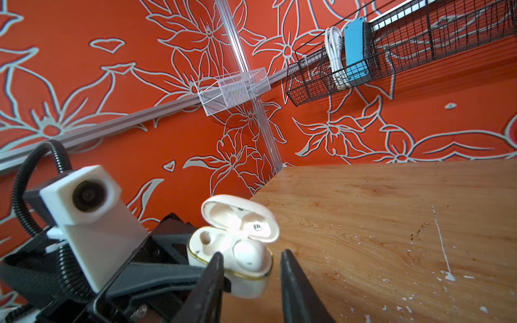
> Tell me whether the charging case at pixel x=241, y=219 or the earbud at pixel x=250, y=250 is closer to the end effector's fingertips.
The earbud.
